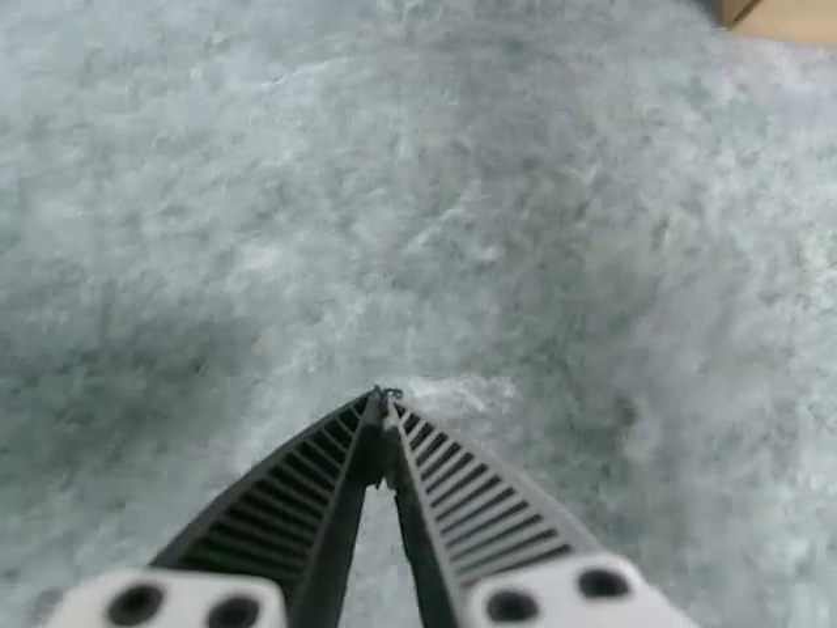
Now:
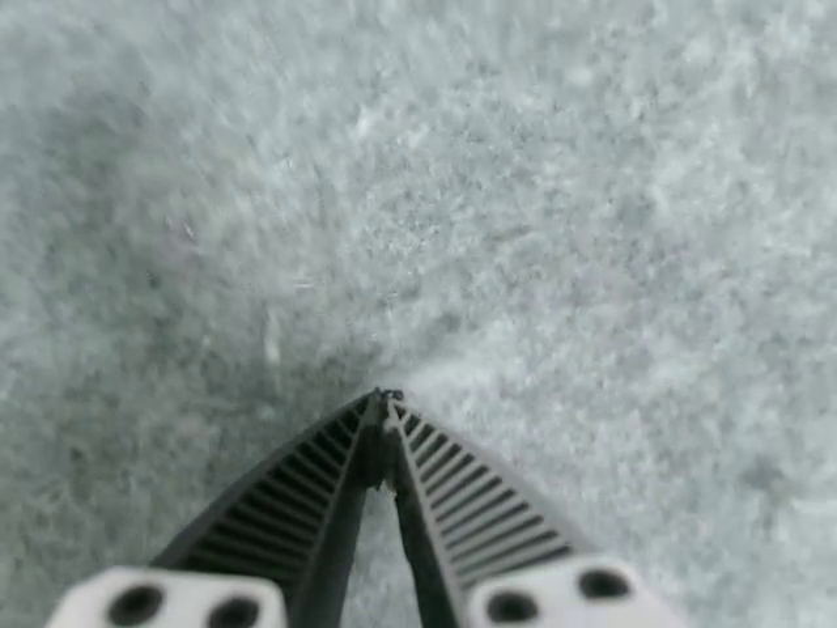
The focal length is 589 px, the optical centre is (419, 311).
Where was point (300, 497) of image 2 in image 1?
on the gripper
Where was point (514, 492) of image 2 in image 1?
on the gripper
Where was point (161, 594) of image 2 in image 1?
on the gripper
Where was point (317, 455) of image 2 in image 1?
on the gripper
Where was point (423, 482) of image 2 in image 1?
on the gripper
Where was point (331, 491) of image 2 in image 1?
on the gripper
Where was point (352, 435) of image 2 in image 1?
on the gripper
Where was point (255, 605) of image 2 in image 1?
on the gripper
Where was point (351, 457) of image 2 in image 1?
on the gripper
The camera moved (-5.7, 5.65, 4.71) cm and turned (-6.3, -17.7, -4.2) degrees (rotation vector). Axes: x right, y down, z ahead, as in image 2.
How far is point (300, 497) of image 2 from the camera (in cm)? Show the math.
Match in image 1: it moves with the camera, so can't triangulate
Depth: about 9.6 cm
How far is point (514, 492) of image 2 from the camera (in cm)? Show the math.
Match in image 1: it moves with the camera, so can't triangulate
Depth: about 9.3 cm
